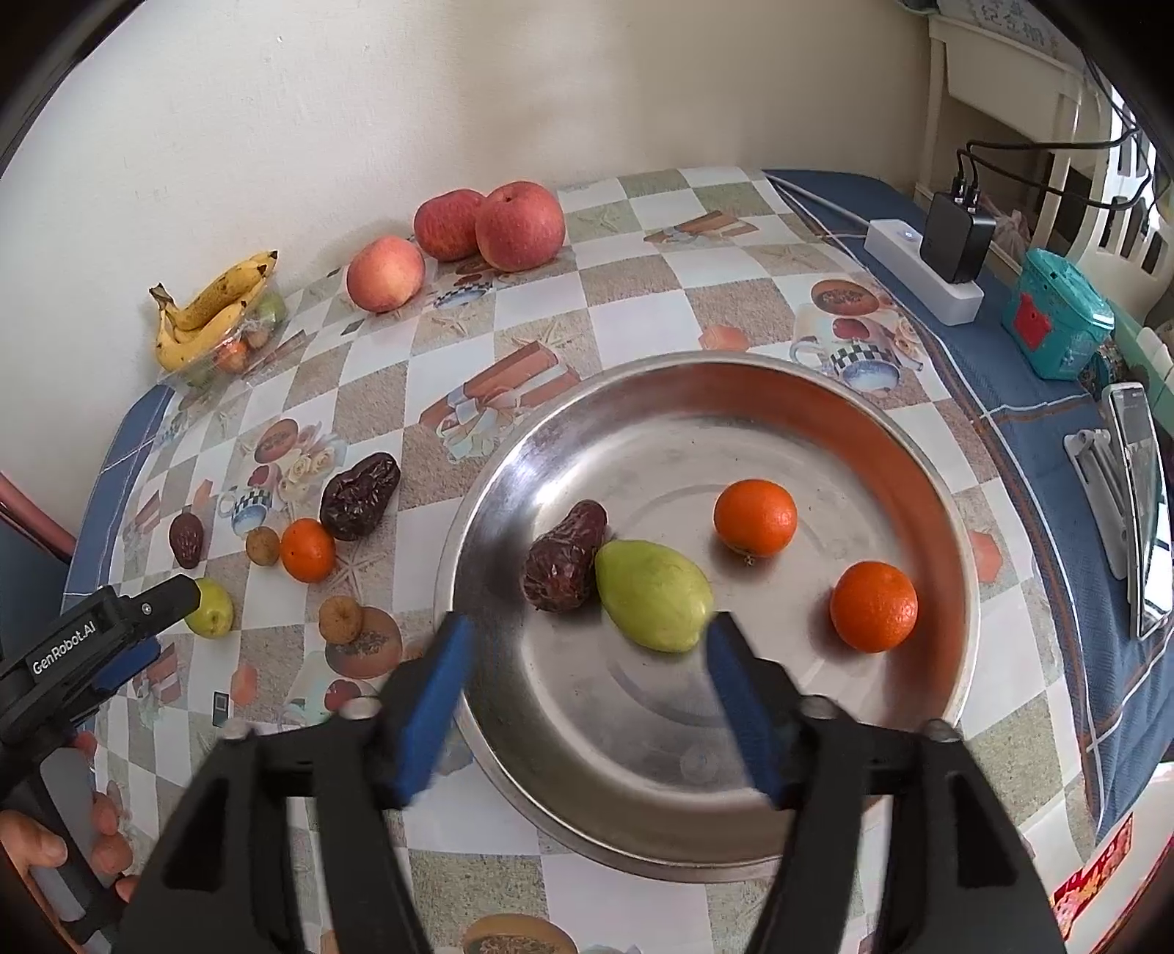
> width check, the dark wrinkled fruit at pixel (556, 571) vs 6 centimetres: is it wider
nope
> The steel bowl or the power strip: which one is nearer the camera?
The steel bowl is nearer.
